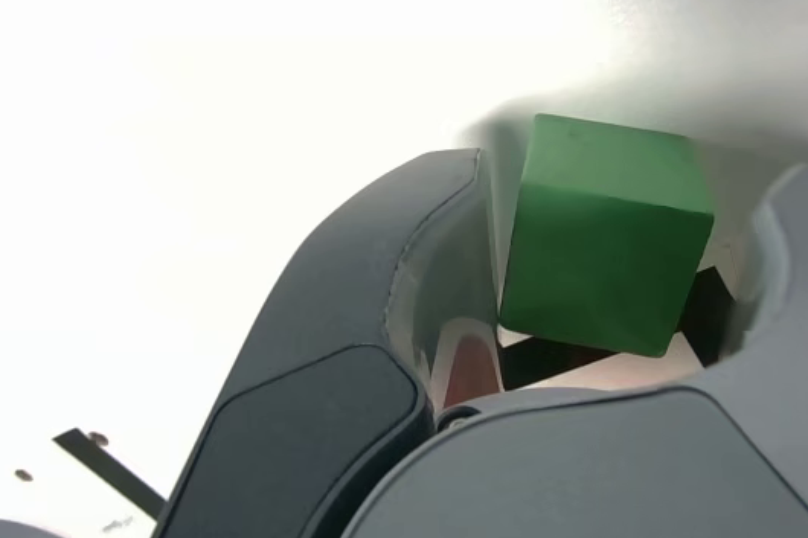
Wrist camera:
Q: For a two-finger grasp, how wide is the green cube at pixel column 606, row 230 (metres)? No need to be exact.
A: Probably around 0.04 metres.
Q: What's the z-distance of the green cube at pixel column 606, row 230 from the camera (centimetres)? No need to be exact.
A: Looks like 12 centimetres.
